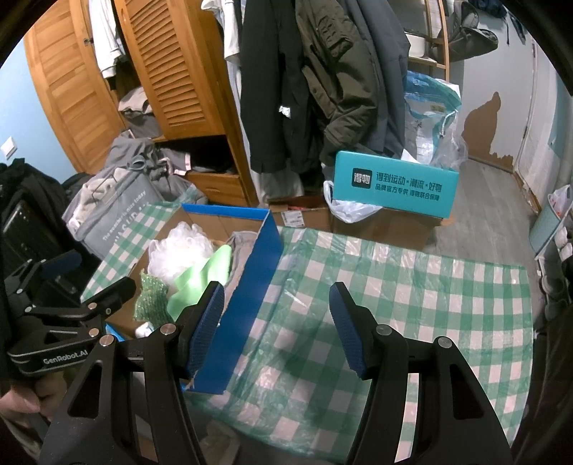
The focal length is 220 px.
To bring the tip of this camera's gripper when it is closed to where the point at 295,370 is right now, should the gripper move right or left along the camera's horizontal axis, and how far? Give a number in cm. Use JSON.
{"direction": "right", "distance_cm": 2.8}

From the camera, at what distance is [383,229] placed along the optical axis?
62.1 centimetres

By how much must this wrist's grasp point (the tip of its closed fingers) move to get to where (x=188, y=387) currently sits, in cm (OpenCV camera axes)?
(-10.5, 14.6, 6.8)

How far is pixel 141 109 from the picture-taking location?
2.745 ft

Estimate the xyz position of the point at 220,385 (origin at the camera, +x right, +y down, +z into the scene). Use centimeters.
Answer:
(-8.5, 23.0, 26.3)

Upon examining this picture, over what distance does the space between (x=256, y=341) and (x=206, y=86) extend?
775 millimetres

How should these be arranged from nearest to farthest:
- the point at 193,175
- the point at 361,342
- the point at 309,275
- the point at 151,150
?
the point at 361,342, the point at 309,275, the point at 151,150, the point at 193,175

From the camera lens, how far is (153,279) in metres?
0.312

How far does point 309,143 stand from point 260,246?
41.1 centimetres

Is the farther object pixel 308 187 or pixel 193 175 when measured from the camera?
pixel 193 175

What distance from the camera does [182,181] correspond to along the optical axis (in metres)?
1.050

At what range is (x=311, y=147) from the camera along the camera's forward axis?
0.625 meters

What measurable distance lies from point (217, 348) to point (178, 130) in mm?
914

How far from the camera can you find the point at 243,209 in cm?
39.3

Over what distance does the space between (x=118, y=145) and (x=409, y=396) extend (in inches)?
50.90

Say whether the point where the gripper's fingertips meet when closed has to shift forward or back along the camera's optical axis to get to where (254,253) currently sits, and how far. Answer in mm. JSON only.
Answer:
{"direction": "forward", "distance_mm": 195}

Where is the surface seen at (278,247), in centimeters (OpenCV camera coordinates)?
(0.3, 3.1, 42.2)

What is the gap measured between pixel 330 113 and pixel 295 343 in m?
0.592

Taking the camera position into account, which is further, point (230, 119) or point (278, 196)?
point (278, 196)

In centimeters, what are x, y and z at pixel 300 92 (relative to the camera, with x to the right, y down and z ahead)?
(6.3, -37.9, 51.6)

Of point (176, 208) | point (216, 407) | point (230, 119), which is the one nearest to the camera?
point (216, 407)

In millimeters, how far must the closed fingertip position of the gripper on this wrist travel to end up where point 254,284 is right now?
217

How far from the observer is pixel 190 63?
55.8 centimetres

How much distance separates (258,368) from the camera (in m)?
0.296

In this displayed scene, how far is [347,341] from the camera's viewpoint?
0.083 meters

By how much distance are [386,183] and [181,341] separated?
0.563 metres

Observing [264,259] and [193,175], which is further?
[193,175]
